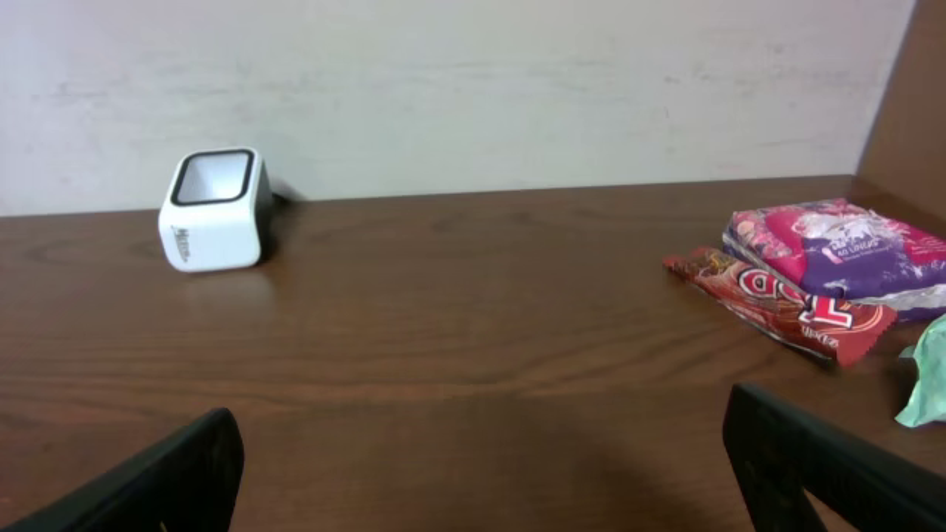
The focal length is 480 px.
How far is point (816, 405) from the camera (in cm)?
30.7
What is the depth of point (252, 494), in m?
0.267
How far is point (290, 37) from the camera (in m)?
0.515
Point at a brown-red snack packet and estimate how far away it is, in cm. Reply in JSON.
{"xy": [825, 325], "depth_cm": 31.3}
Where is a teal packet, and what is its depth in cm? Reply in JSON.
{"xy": [931, 364], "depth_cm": 28.4}
